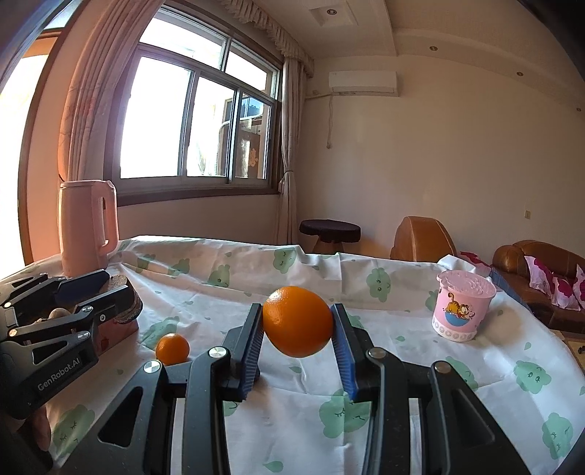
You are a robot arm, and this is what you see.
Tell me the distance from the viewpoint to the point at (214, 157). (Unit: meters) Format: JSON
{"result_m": 1.656}

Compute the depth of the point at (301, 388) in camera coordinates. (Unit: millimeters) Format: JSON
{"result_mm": 189}

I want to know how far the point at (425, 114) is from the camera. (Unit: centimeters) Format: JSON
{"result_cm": 177.5}

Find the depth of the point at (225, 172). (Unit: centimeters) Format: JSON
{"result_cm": 180.2}

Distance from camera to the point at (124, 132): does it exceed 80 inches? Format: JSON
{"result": false}

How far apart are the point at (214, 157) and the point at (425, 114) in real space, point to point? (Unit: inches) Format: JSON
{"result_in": 85.8}

